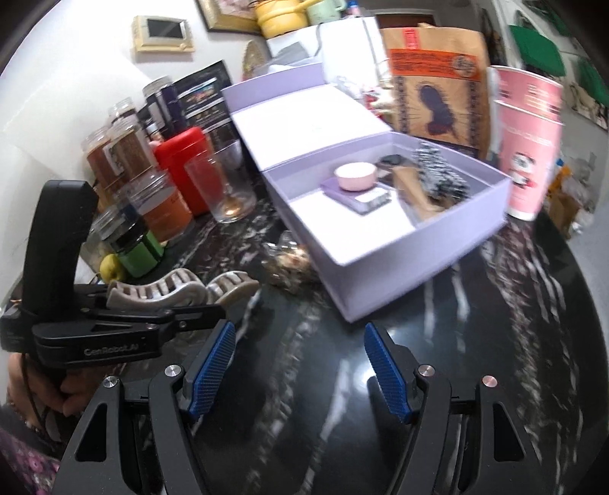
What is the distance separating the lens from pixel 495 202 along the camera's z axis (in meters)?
0.163

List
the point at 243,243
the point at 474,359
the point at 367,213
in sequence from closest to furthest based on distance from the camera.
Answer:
the point at 474,359 < the point at 367,213 < the point at 243,243

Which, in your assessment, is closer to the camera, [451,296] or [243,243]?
[451,296]

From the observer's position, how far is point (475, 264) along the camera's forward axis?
0.561 feet

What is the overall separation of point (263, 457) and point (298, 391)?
5.4 centimetres

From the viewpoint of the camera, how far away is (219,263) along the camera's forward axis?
0.274 m

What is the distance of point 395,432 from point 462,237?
163mm

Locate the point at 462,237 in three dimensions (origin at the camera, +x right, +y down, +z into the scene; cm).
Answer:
(14.2, -2.0, 16.8)

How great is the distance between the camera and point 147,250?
29.3 centimetres

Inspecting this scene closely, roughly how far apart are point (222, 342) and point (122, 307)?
88 mm

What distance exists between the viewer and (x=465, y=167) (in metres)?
0.216

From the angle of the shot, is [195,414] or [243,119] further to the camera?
[243,119]

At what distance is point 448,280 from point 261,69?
74.8 centimetres

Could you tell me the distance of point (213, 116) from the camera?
388mm

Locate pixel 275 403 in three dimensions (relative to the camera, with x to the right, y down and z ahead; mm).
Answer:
(-17, 98, 139)

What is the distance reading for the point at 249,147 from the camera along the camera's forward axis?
328 millimetres

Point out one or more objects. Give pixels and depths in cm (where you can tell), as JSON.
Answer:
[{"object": "dark marble counter", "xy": [437, 342], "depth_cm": 13.8}, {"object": "lilac box", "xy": [385, 243]}]

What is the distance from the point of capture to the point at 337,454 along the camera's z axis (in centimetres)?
10.4
